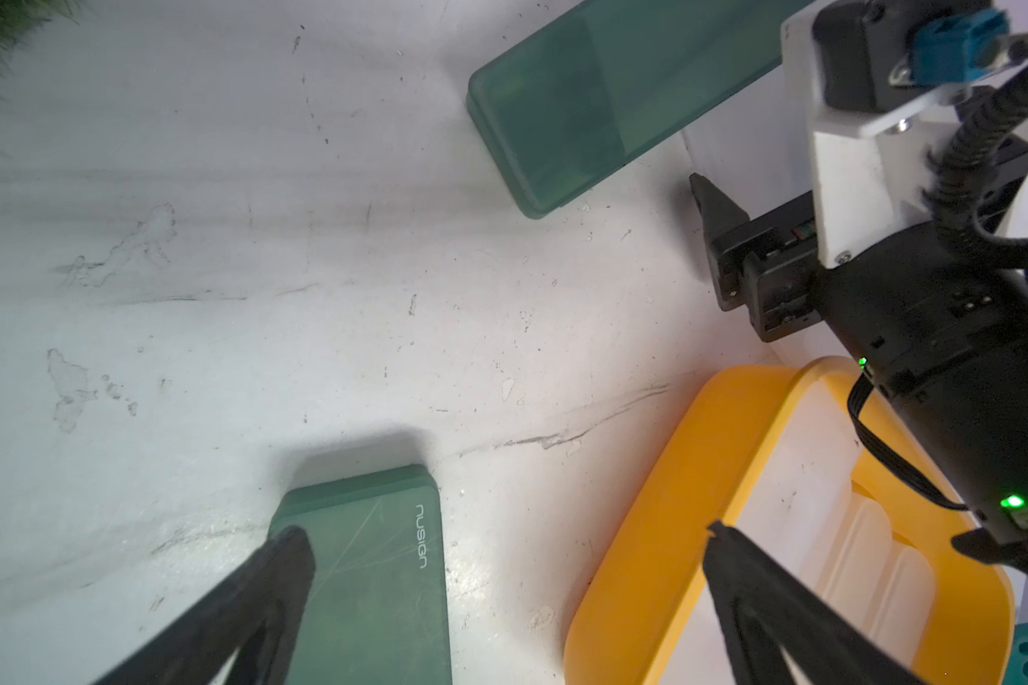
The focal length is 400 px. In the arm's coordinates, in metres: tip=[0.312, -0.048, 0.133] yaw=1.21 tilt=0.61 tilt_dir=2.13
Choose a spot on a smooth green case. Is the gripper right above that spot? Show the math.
Smooth green case: at (376, 629)
Where the gripper would land: (426, 431)
Gap right in the picture ≈ -0.025 m
Gap up in the picture ≈ -0.072 m
Picture right, in the arm's axes = (cos(yaw), sin(yaw)) = (cos(1.21), sin(1.21)) = (0.353, 0.936)
Picture up, in the arm's axes = (-sin(yaw), cos(yaw)) = (-0.936, 0.353)
Move = gap right × picture right + gap up × picture up = -0.025 × (0.353, 0.936) + (-0.072) × (-0.936, 0.353) = (0.059, -0.049) m
Target = tip + move = (0.312, -0.048) + (0.059, -0.049) = (0.371, -0.097) m
Length of the move = √(0.059² + (-0.049)²) = 0.077 m
Lined up (within 0.02 m)? 0.077 ≥ 0.02, so no
